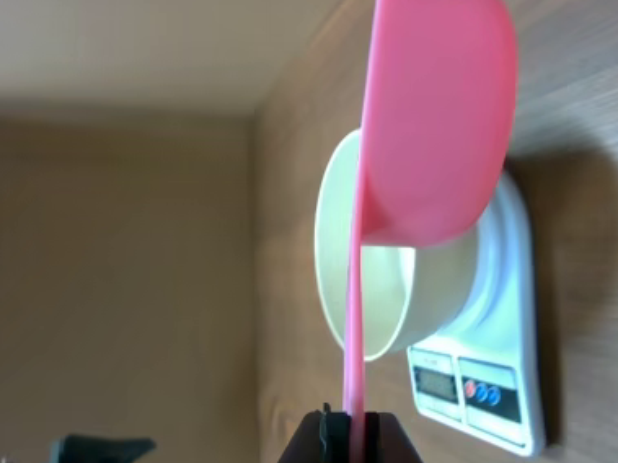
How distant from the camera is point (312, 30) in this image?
2.463 feet

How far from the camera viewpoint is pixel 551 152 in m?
0.337

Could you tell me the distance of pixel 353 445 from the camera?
81 millimetres

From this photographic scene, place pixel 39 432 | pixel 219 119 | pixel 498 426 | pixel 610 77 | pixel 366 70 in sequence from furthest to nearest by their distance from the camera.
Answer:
pixel 219 119
pixel 39 432
pixel 366 70
pixel 498 426
pixel 610 77

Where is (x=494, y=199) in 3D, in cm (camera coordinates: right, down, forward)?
(12.7, -2.2, 35.2)

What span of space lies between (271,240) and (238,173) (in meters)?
0.213

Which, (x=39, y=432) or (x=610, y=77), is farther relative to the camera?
(x=39, y=432)

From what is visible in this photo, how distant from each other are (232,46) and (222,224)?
420 millimetres

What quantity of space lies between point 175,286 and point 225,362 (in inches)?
7.42

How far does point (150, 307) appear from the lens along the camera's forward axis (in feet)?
3.519

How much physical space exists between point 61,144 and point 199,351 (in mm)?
484

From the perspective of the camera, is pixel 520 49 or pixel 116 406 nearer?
pixel 520 49

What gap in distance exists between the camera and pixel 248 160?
1.152m

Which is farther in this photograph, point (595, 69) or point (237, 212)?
point (237, 212)

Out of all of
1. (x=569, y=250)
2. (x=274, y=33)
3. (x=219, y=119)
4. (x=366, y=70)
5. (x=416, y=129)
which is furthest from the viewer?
(x=219, y=119)

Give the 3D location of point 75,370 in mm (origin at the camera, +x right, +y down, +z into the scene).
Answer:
(-436, 264, 1026)

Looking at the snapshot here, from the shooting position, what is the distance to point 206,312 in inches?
43.36

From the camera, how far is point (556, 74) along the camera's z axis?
1.092 ft

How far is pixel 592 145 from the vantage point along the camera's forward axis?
0.306 meters

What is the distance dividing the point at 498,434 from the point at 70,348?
0.884 m

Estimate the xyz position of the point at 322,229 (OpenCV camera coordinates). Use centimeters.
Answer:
(1.3, -0.2, 45.9)

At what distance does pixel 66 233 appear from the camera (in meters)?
1.044

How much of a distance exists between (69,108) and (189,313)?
1.514 feet
